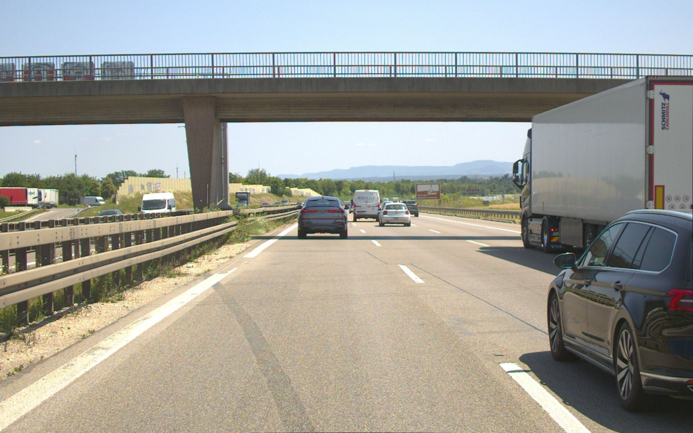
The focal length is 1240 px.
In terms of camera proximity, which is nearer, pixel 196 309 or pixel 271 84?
pixel 196 309

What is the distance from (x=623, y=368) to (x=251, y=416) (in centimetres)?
287

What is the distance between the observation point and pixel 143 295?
20.7 metres

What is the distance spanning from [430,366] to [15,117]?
4081 centimetres

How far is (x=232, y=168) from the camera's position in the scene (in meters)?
58.9

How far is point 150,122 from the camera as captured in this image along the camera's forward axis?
51.8m

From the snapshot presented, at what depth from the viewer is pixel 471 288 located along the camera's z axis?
22124 millimetres

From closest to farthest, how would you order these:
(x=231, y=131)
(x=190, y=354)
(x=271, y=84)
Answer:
(x=190, y=354)
(x=271, y=84)
(x=231, y=131)

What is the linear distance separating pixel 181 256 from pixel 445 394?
19869mm

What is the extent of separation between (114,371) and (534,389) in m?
3.83

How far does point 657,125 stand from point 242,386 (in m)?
15.6

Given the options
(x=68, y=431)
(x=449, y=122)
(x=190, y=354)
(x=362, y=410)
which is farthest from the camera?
(x=449, y=122)

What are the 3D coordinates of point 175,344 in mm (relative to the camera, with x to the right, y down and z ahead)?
(-1831, 1430, 13438)

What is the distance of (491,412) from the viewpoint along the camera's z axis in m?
9.14

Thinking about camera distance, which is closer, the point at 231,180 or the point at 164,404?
the point at 164,404

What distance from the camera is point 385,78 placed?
4855cm

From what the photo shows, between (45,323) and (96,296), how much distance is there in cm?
307

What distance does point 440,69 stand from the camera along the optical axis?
48.6m

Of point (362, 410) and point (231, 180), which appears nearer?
point (362, 410)

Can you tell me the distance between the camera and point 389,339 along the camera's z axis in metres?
13.9

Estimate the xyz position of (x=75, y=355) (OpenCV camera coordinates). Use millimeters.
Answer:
(-2701, 1437, 12458)

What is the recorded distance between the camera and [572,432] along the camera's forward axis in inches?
329

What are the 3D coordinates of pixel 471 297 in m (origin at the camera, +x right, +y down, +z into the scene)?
(2.05, 1.37, 20.01)
